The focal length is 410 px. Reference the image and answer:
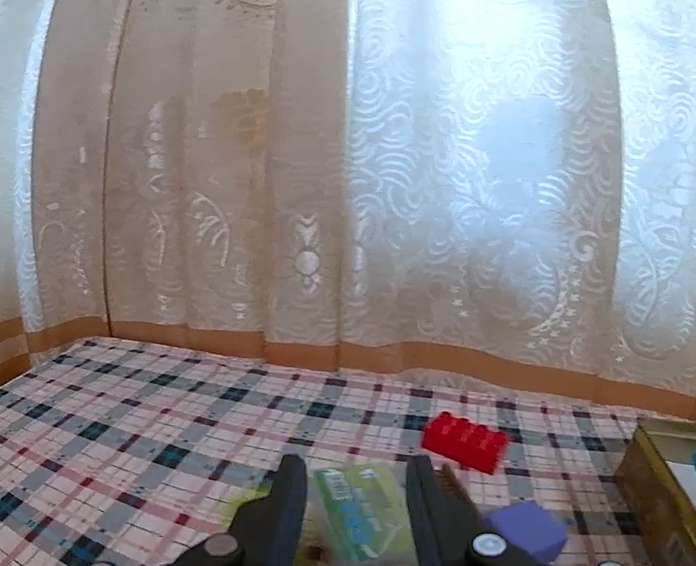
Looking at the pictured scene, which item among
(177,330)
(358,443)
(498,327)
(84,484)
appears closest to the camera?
(84,484)

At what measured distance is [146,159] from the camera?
41.3cm

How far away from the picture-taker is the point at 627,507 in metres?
0.21

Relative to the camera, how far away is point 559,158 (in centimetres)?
33.2

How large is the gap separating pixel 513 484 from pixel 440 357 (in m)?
0.18

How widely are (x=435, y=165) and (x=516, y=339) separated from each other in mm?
191

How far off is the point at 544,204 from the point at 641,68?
0.19 meters

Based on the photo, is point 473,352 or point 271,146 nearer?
point 271,146

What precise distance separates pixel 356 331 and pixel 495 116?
26.0cm

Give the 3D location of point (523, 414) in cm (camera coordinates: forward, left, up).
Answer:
(35.2, -16.9, -12.0)

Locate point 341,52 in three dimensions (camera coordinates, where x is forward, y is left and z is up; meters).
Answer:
(0.339, 0.007, 0.216)

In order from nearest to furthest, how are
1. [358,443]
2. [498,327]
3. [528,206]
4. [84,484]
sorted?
[84,484], [358,443], [528,206], [498,327]

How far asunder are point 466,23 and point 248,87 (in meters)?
0.23

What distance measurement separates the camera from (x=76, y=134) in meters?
0.41

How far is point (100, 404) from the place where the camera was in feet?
1.04

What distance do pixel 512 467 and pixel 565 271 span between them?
0.19m

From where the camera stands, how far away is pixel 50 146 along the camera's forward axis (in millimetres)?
400

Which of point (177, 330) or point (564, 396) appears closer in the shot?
point (564, 396)

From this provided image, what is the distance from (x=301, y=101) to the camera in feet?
1.18

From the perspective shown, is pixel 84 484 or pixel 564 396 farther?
pixel 564 396

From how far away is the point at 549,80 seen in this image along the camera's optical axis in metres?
0.32

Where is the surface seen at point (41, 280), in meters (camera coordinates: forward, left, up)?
(0.441, 0.409, 0.026)

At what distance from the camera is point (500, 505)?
0.745ft
